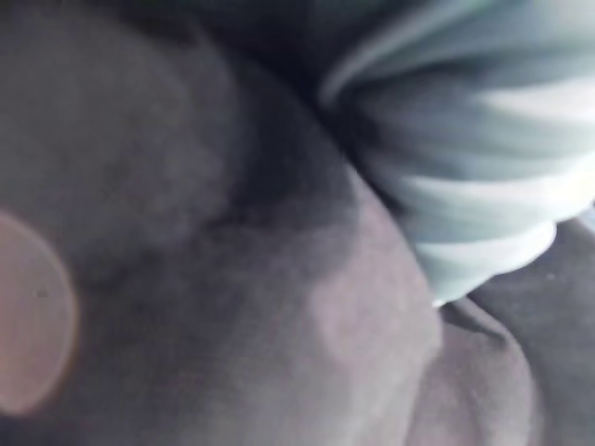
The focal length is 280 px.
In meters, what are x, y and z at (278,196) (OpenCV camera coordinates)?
(-0.006, -0.008, 0.066)

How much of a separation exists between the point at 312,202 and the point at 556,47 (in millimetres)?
49

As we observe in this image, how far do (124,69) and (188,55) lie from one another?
0.58 inches

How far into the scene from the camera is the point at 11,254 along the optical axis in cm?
5.4

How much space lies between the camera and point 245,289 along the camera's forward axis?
0.184 feet

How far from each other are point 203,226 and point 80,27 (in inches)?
2.02

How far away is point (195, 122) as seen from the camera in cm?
6.7

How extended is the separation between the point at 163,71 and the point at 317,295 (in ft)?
0.207

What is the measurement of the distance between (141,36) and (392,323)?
0.292 ft

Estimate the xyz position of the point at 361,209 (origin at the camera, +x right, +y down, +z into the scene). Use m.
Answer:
(0.013, -0.005, 0.068)

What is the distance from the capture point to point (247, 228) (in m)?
0.063

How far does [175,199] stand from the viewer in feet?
0.204

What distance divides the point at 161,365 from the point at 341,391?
33 mm

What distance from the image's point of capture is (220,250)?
6.0cm

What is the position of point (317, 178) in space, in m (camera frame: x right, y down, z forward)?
(0.003, -0.013, 0.068)

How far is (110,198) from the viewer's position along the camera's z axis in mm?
59

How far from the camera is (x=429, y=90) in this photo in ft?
0.172

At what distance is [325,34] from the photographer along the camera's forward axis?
0.055 m
